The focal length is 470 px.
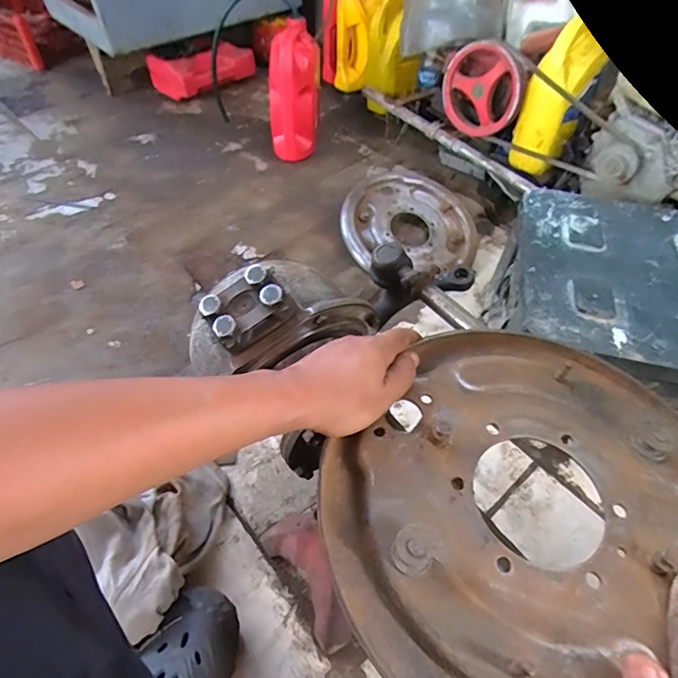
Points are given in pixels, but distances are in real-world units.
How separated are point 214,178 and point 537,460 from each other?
906 millimetres

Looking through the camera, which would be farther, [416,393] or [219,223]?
[219,223]

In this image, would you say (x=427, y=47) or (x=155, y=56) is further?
(x=155, y=56)

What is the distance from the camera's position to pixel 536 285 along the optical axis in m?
0.671

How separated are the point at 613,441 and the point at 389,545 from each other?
0.193 meters

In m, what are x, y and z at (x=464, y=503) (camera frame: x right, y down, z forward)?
(0.087, 0.114, 0.323)

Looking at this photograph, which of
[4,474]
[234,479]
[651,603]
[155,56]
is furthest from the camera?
[155,56]

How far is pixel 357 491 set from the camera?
0.330 m

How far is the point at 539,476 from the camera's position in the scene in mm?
727

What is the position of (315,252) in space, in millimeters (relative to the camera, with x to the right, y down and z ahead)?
(-48, -180, 972)

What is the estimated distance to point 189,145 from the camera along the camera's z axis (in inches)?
45.87

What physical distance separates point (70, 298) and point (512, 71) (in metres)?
0.929

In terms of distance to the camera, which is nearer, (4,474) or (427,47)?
(4,474)

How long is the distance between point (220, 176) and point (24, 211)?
414 millimetres

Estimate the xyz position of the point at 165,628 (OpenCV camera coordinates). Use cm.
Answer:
(-19.6, 32.8, 53.1)

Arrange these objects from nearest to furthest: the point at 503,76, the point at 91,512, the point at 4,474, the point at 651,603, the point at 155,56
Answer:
1. the point at 4,474
2. the point at 91,512
3. the point at 651,603
4. the point at 503,76
5. the point at 155,56

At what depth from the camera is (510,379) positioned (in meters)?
0.391

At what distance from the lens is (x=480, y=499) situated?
27.72 inches

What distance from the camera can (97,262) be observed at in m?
0.929

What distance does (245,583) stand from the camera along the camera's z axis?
0.615 m

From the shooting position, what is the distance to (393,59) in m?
1.151

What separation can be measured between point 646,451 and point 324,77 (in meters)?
1.249

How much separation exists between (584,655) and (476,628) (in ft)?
0.204
